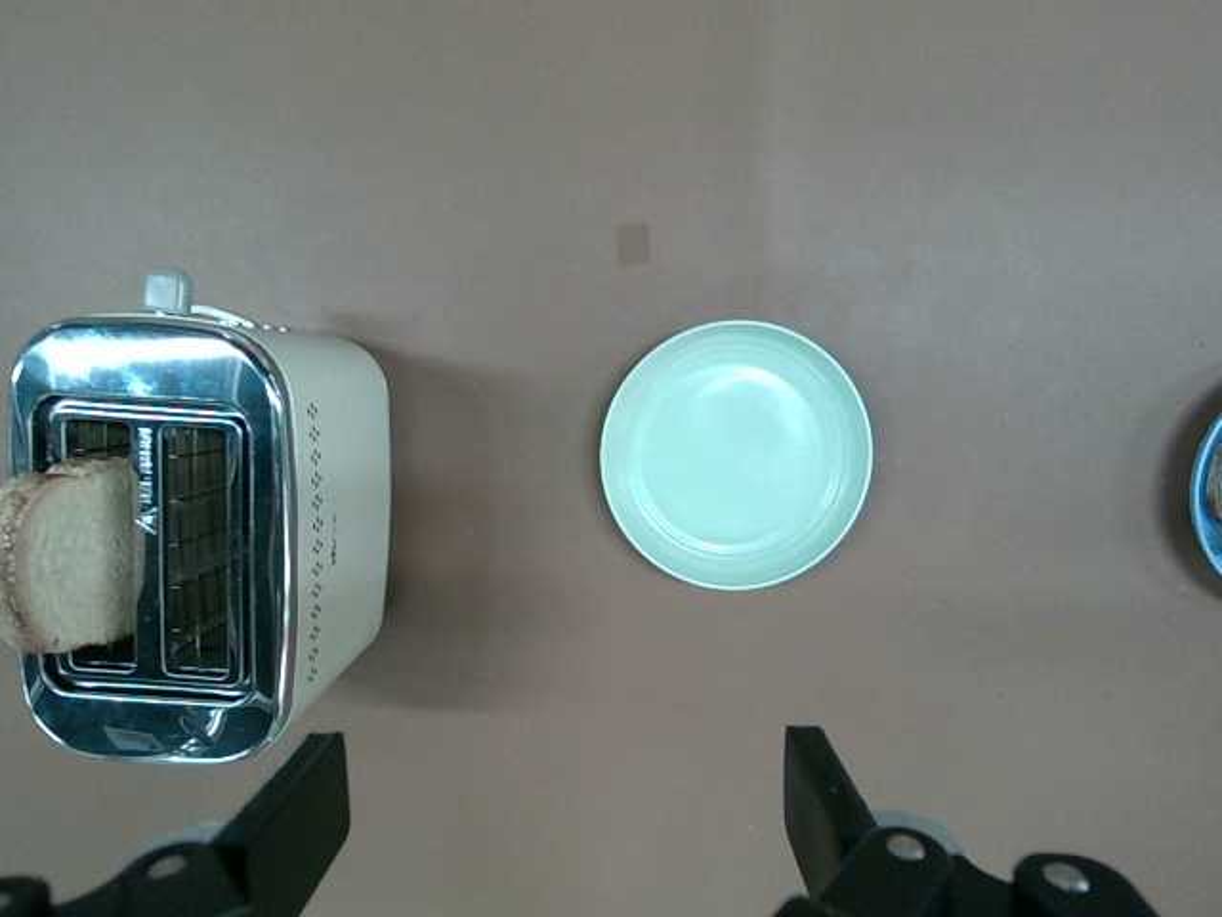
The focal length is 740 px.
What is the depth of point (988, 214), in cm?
53.9
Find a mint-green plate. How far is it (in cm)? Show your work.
Pixel: (736, 457)
Edge pixels: (600, 455), (871, 455)
Size in the image = 871 - 600 = 271 px
Actual size ≈ 20.0 cm
Distance from the camera = focal length × actual size / size in the image = 740 × 20.0 / 271 = 54.6 cm
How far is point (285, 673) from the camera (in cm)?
41.2
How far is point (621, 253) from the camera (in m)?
0.548
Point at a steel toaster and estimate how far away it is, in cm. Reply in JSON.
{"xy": [252, 428], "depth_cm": 38.5}
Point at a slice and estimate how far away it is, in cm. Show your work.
Pixel: (69, 535)
Edge pixels: (71, 461), (71, 650)
Size in the image = 650 - 461 = 189 px
Actual size ≈ 9.8 cm
Distance from the camera = focal length × actual size / size in the image = 740 × 9.8 / 189 = 38.4 cm
